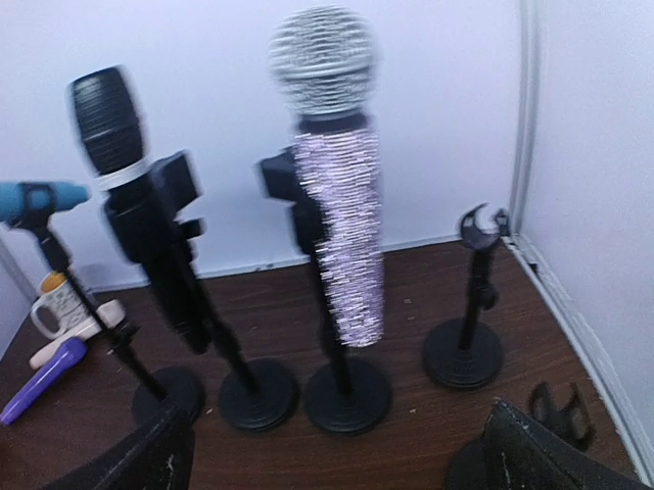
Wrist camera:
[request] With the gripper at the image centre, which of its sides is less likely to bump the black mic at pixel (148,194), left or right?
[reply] right
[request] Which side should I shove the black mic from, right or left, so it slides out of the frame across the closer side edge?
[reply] right
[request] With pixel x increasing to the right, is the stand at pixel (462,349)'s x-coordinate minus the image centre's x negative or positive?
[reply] positive
